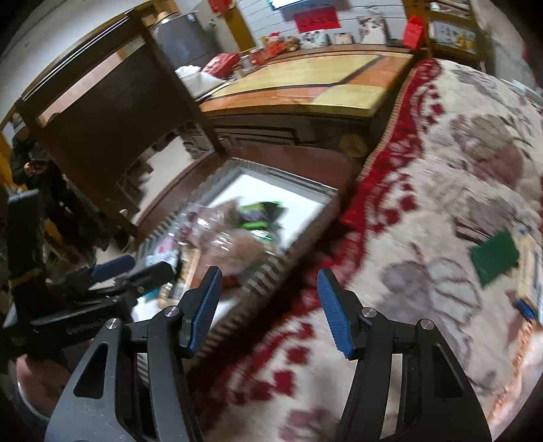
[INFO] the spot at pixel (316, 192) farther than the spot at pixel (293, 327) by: 5.9 cm
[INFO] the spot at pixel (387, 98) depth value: 42.5 cm
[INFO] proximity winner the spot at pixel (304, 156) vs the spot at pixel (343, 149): the spot at pixel (304, 156)
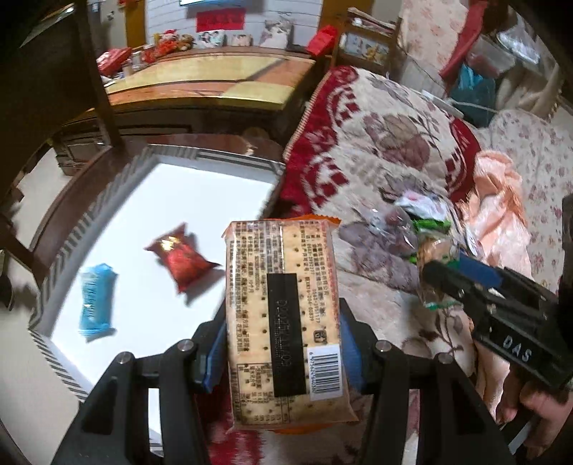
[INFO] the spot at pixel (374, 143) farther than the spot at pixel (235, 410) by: 33.6 cm
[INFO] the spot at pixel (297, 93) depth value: 55.0 cm
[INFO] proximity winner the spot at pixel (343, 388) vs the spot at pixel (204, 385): the spot at pixel (204, 385)
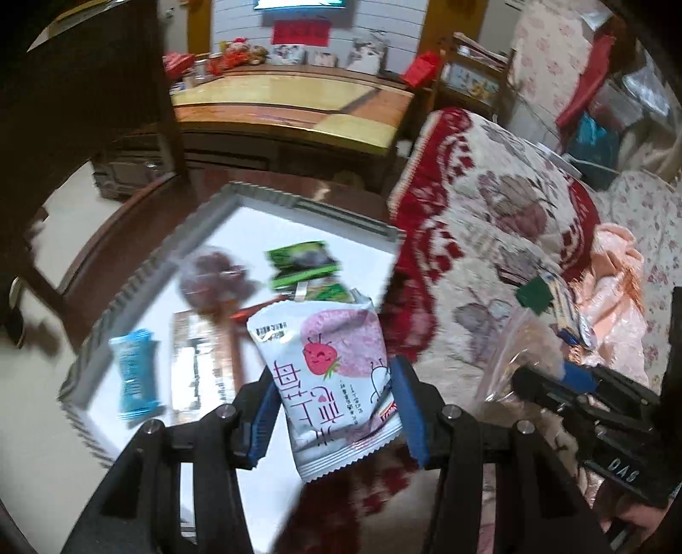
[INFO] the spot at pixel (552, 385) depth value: 10.4 cm
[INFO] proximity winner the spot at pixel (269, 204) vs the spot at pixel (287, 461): the spot at pixel (287, 461)
